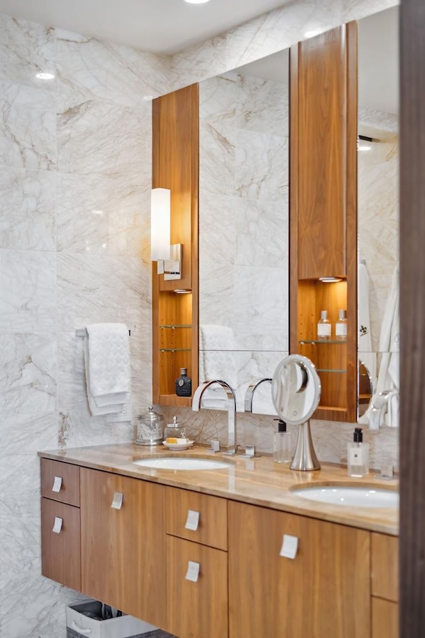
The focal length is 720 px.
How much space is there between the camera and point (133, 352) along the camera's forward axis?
3.08 metres

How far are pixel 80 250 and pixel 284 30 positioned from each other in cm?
115

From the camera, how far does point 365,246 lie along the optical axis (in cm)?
226

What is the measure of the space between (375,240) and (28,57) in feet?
5.10

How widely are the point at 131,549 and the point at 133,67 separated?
6.51ft

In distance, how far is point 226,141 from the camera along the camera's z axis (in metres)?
2.83

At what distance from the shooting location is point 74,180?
9.58 ft

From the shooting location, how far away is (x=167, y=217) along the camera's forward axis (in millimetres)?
3046

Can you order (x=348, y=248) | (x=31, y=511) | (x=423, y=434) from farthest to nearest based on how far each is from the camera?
(x=31, y=511) → (x=348, y=248) → (x=423, y=434)

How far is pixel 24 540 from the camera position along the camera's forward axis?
8.98 feet

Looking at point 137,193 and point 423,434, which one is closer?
point 423,434

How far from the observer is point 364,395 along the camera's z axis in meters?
2.26

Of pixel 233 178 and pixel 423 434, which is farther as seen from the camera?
pixel 233 178

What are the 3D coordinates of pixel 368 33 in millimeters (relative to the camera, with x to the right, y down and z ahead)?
(484, -886, 2246)

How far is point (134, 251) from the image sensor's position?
309 cm

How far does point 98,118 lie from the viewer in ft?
9.82

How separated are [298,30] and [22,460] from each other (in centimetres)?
190

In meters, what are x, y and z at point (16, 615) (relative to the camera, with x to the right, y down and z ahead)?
(-0.74, 1.11, 2.71)

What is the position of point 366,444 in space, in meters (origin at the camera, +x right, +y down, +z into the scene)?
(0.46, 0.38, 2.19)

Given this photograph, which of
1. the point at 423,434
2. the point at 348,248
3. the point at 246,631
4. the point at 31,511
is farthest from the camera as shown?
the point at 31,511

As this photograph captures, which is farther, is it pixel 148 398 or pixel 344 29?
pixel 148 398

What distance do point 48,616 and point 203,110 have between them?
2082 millimetres

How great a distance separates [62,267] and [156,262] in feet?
1.44
